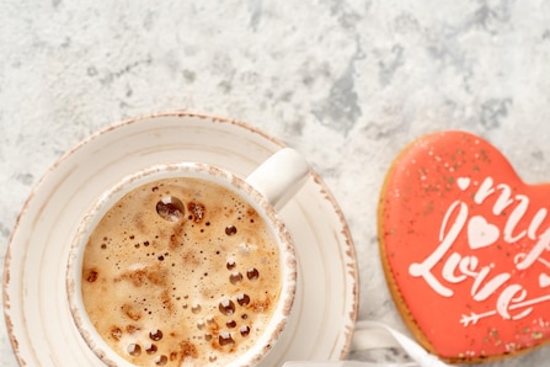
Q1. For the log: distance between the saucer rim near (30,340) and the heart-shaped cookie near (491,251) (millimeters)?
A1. About 202 mm apart.

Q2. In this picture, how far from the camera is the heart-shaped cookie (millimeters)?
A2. Depth: 550 mm.

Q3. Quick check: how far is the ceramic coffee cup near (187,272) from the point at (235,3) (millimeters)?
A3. Around 145 mm, point to point.

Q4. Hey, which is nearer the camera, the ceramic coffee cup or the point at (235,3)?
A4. It's the ceramic coffee cup.

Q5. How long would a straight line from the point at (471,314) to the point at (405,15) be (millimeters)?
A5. About 140 mm, straight-line.

